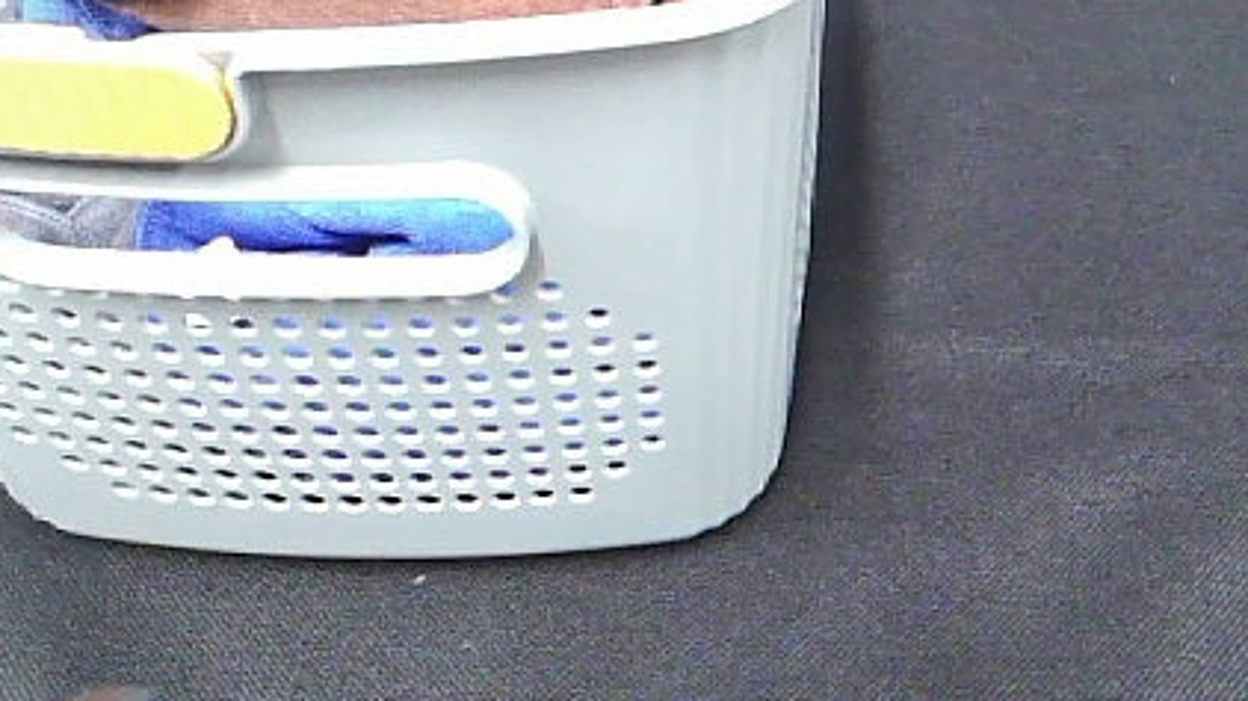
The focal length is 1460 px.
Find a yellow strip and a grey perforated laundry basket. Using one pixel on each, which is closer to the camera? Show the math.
Yellow strip: pixel (36, 93), depth ≈ 27.7 cm
Grey perforated laundry basket: pixel (569, 388), depth ≈ 36.1 cm
Compare the depths: 27.7 < 36.1
Answer: yellow strip
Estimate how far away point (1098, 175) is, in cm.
53.2
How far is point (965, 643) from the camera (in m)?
0.41
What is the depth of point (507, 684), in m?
0.40
